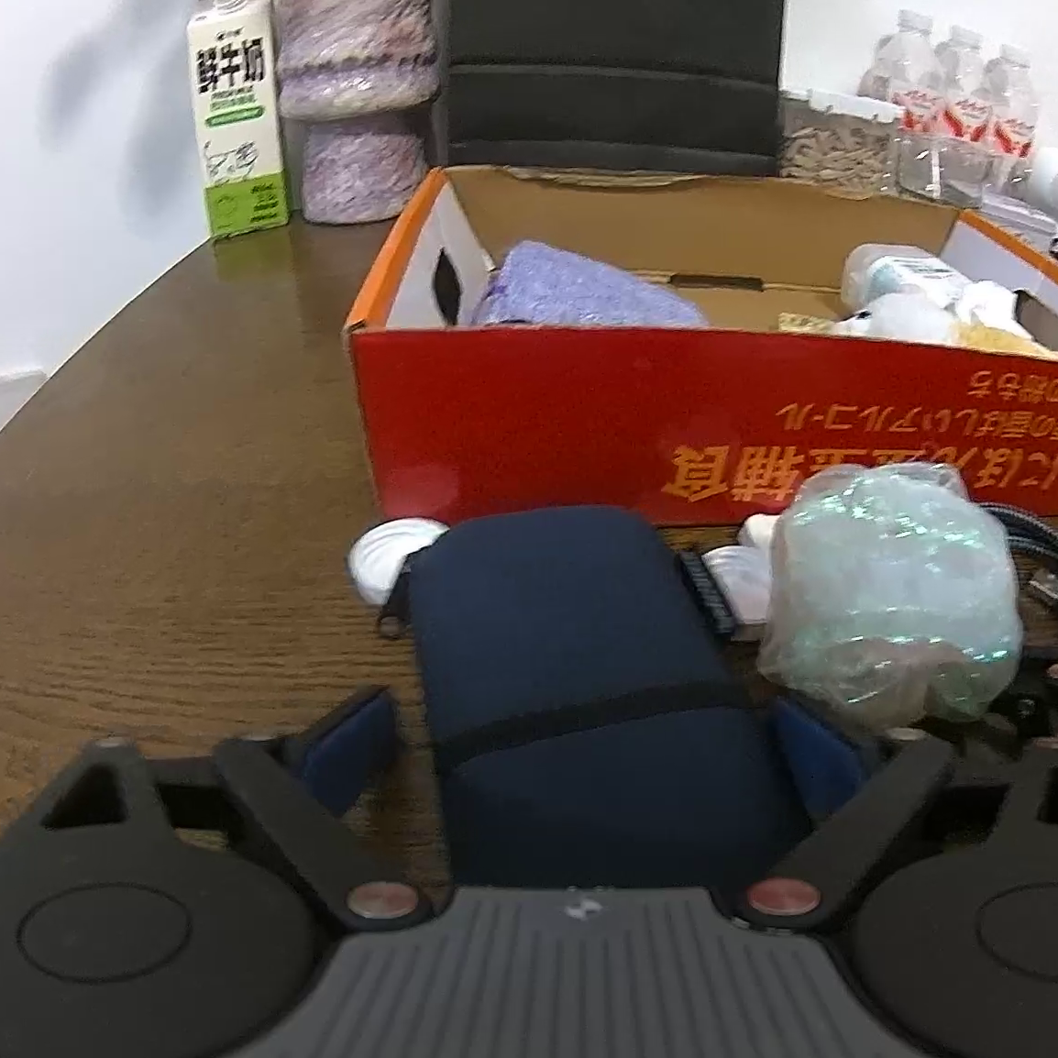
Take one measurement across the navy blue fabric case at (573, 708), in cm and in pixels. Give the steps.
Real span: about 6.5 cm
Endpoints: (430, 731), (737, 683)
Span in the image = sqrt((737 - 430)^2 + (731 - 683)^2) = 311 px
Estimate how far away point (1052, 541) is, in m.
0.199
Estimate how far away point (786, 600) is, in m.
0.149
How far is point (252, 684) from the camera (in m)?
0.165
